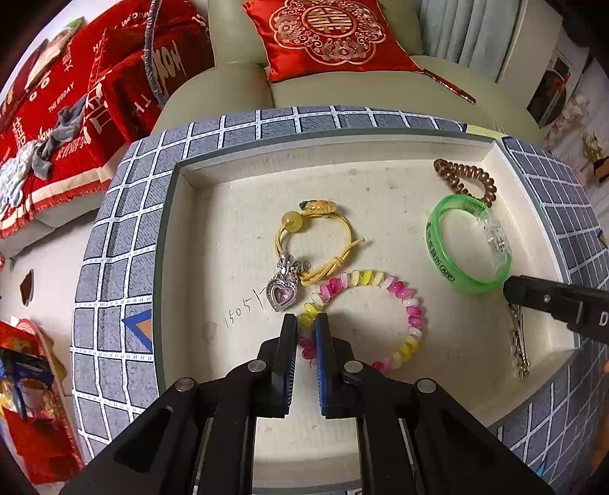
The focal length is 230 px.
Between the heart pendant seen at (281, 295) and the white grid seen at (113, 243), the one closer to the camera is the heart pendant.
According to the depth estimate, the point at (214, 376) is 12.0 centimeters from the camera.
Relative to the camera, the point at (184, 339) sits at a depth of 12.2 centimeters.
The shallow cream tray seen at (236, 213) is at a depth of 16.1 centimeters.
